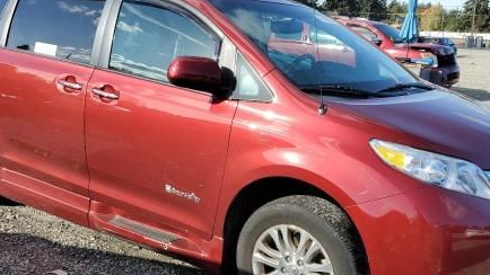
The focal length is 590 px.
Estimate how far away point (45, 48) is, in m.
4.078
